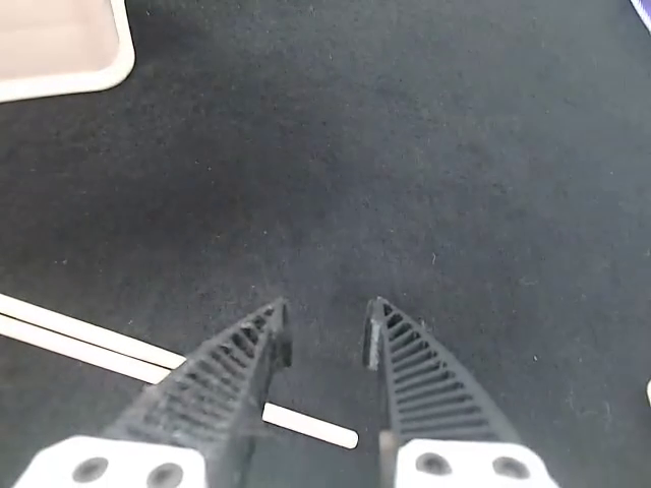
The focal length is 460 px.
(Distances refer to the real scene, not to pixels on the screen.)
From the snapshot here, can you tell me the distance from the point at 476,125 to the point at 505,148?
1.7cm

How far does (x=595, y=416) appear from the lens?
0.603 ft

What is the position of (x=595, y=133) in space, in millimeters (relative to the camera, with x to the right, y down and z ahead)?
(135, -51, 226)

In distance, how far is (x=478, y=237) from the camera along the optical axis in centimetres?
20.1

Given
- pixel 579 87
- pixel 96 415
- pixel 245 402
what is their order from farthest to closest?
1. pixel 579 87
2. pixel 96 415
3. pixel 245 402

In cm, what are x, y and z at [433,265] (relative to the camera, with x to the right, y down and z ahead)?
(4.8, 1.2, 19.4)

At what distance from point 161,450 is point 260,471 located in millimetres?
97

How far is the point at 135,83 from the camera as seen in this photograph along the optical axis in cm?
20.0

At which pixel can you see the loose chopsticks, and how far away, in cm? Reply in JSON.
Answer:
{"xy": [310, 425], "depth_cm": 16.7}

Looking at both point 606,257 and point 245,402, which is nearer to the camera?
point 245,402

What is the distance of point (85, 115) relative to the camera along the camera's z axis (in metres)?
0.192

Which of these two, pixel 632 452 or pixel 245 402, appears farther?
pixel 632 452

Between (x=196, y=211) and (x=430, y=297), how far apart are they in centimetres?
10.2

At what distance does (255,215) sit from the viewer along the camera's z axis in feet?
0.623

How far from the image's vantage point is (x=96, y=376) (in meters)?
0.163

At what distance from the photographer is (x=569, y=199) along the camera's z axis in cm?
21.3

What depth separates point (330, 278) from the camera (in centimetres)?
18.6

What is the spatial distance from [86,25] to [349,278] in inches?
5.93
